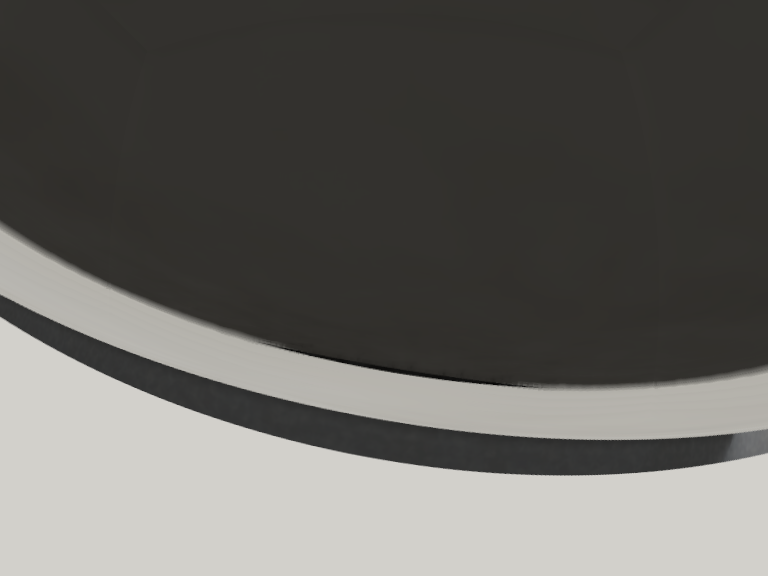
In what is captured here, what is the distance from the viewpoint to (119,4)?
138 millimetres

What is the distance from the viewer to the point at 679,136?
0.575ft

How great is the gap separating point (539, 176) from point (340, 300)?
0.460 m

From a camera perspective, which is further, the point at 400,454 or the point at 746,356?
the point at 400,454

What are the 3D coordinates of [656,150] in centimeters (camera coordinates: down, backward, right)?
(-10.5, -19.6, 20.8)

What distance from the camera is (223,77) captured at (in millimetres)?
213

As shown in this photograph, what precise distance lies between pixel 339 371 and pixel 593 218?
0.346 m

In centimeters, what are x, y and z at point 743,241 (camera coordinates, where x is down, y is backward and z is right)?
(-5.2, -23.9, 39.9)

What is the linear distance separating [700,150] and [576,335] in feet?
1.636

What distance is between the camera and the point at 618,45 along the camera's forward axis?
137 millimetres

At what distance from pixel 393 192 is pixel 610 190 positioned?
0.659 ft

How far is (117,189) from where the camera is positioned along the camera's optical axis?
0.384 metres

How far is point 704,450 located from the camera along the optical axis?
1072 mm

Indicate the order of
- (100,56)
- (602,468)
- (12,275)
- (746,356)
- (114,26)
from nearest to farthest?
(12,275), (114,26), (100,56), (746,356), (602,468)

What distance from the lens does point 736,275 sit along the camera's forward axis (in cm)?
29.5

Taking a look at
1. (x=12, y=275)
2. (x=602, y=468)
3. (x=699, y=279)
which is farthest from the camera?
(x=602, y=468)

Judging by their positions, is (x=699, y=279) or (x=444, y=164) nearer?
(x=444, y=164)

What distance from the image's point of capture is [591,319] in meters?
0.525

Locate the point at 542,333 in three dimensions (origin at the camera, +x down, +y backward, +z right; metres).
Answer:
(0.089, -0.635, 0.310)

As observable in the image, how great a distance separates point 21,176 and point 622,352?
1.289 m

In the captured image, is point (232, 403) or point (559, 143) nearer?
point (559, 143)

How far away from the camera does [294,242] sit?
460 millimetres

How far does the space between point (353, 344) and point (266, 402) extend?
0.517 metres
